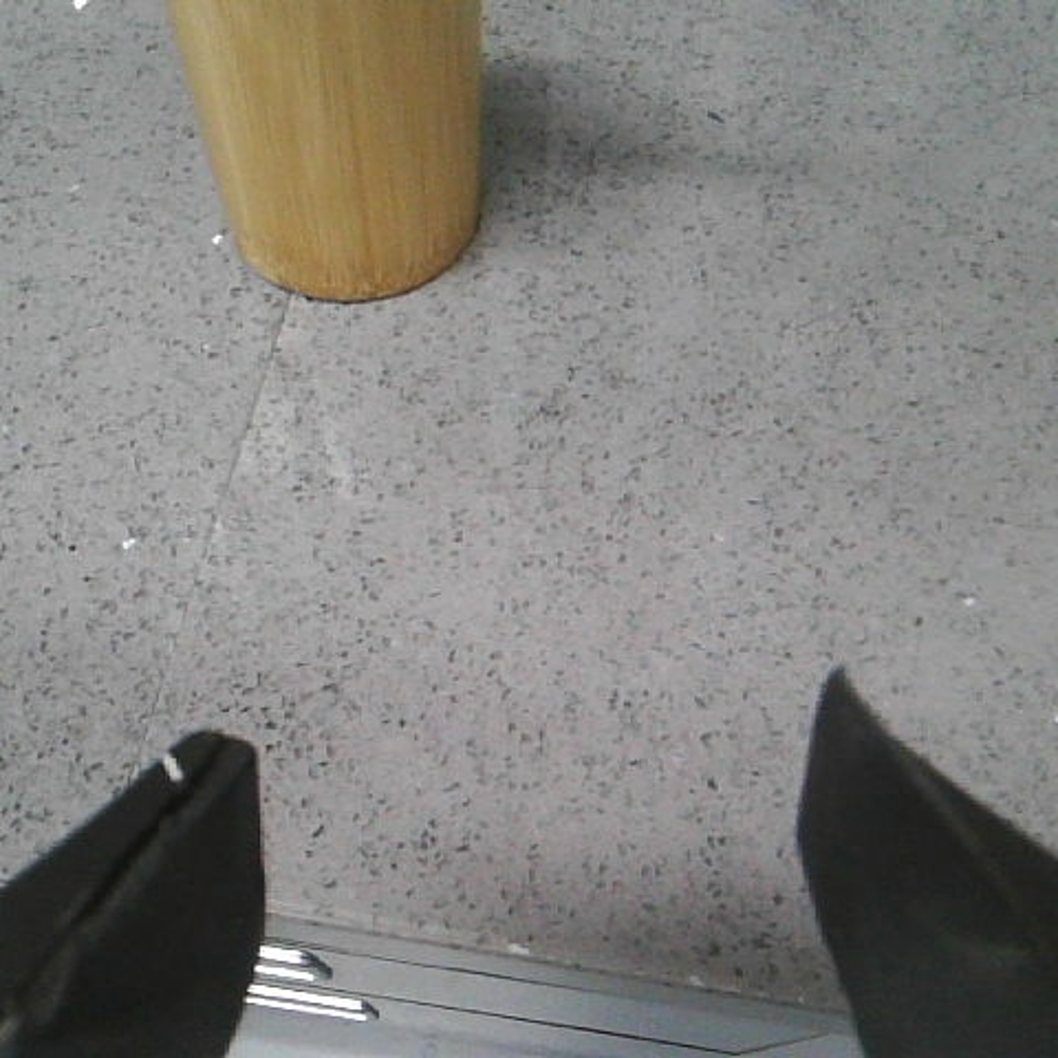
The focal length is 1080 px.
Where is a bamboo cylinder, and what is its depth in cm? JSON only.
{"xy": [338, 104], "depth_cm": 27.0}
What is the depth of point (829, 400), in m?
0.314
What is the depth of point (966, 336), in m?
0.326
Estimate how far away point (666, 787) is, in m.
0.258
